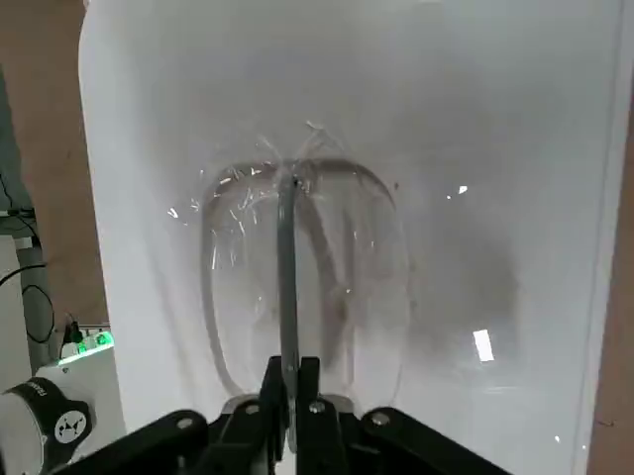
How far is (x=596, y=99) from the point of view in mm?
163

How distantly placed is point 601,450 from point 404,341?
0.209m

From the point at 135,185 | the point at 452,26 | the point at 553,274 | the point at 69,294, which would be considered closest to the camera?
the point at 452,26

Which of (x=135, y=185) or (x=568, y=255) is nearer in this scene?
(x=568, y=255)

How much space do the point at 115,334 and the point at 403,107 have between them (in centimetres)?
20.9

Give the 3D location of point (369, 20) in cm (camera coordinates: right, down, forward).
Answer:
(2.4, -10.1, 17.5)

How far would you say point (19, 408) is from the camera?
46.3 centimetres

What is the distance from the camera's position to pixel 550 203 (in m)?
0.178

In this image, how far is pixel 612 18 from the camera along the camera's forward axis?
15.5cm

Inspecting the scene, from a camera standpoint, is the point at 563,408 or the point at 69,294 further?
the point at 69,294

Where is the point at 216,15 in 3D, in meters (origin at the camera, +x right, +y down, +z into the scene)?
(-0.054, -0.118, 0.200)

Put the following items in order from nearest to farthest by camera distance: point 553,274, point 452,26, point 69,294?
point 452,26 → point 553,274 → point 69,294

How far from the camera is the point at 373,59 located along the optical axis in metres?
0.179

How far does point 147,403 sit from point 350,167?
0.198 metres

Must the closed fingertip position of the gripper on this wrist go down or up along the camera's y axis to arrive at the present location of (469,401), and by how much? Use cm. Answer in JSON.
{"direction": "down", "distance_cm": 3.0}

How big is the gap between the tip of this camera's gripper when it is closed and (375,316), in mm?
56

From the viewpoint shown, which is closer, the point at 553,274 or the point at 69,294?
the point at 553,274

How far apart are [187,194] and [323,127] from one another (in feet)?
0.268

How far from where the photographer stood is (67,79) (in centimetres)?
59.0

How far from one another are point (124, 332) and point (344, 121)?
17.7cm

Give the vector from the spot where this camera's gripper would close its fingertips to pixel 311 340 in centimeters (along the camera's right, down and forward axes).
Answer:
(0.5, -0.3, 4.0)

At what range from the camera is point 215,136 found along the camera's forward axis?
0.201 m

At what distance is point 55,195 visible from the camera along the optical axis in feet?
2.149

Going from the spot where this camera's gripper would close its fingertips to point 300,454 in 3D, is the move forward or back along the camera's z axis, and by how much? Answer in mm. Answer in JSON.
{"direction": "back", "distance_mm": 73}

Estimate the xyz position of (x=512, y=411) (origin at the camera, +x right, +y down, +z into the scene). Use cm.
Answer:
(10.1, 9.0, 19.8)

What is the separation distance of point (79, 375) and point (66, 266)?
0.226m

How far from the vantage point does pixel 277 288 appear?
0.626 ft
